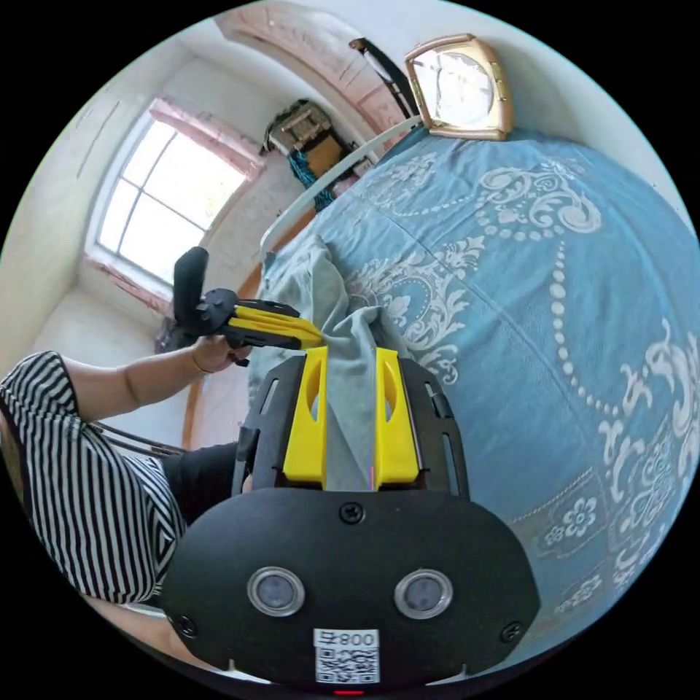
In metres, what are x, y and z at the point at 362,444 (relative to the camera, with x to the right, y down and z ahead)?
(0.010, 0.088, 0.199)

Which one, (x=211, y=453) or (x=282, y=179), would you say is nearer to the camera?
(x=211, y=453)

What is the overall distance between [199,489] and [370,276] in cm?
53.8

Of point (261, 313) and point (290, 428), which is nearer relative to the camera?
point (290, 428)

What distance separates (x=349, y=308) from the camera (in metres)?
0.321

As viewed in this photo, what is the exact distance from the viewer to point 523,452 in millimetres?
123

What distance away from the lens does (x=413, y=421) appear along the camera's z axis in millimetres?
76

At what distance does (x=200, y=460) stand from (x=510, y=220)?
27.62 inches

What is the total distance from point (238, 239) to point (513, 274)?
9.801 feet

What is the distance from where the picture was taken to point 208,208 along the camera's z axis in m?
1.844

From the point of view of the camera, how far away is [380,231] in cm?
35.8

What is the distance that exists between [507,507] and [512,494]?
0.013 meters

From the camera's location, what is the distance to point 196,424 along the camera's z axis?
2.471 m

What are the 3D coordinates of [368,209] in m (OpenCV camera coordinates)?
(0.040, -0.362, 0.426)

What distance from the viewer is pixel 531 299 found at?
15.7 centimetres

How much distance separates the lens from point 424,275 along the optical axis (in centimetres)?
25.7

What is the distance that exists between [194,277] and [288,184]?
2.586 metres

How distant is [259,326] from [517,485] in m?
0.302

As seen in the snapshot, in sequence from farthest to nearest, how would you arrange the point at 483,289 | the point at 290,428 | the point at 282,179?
the point at 282,179
the point at 483,289
the point at 290,428

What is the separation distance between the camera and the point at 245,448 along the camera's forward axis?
0.065 m

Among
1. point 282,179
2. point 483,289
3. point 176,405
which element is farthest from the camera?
point 176,405

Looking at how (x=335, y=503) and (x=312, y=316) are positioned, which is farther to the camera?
(x=312, y=316)

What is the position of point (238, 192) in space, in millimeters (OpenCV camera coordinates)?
(-1347, -1948, 1721)
